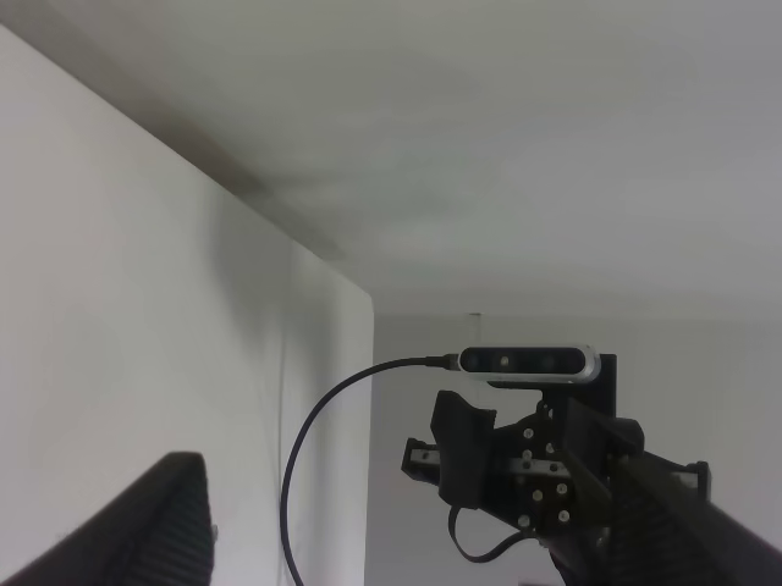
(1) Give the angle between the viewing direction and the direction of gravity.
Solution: 79 deg.
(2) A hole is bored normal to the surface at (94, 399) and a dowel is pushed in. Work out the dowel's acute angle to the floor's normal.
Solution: 0 deg.
